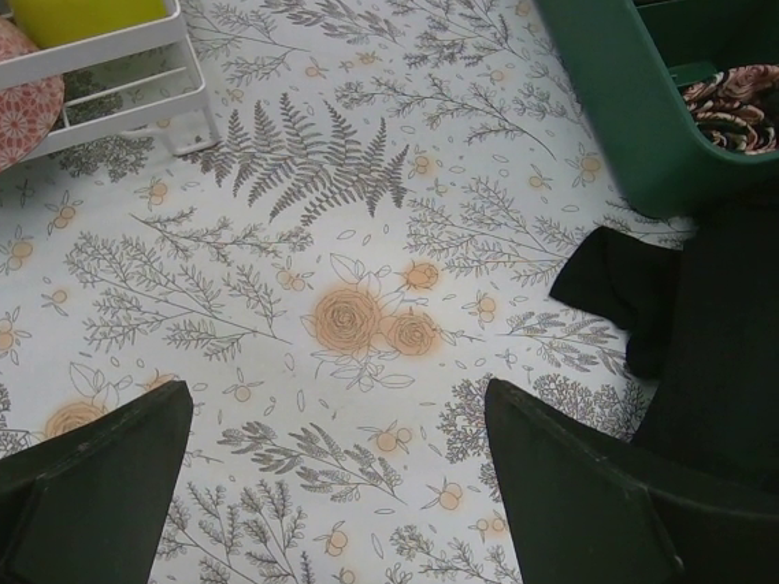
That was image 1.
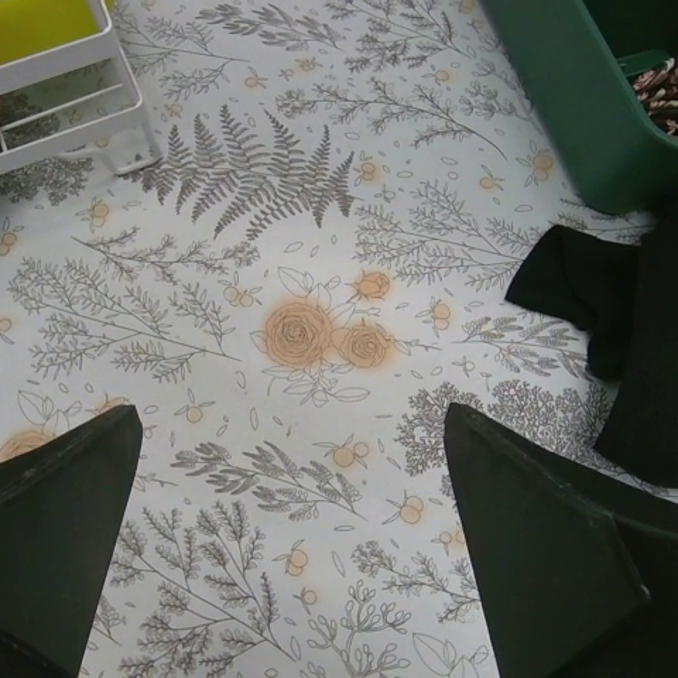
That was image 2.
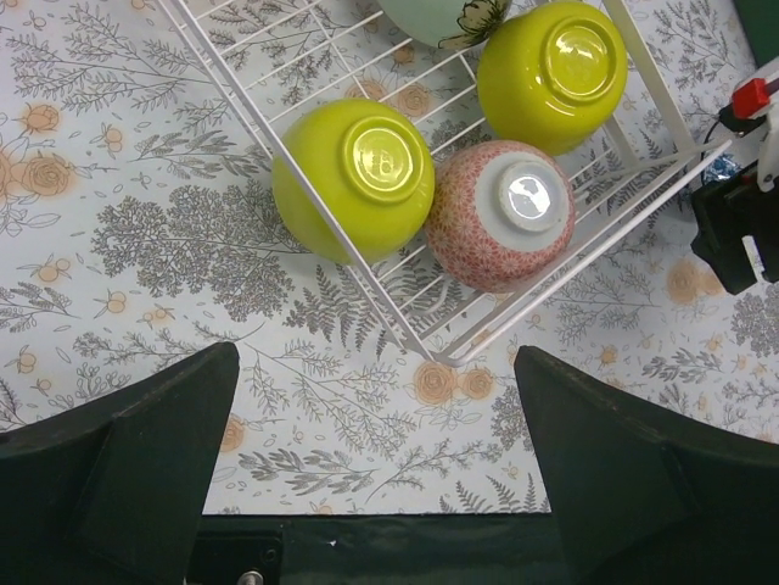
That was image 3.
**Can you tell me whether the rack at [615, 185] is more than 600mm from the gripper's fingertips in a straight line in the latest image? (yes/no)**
No.

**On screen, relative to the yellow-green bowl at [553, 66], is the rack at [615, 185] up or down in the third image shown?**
down

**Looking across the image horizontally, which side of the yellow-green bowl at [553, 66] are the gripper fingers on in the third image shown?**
left

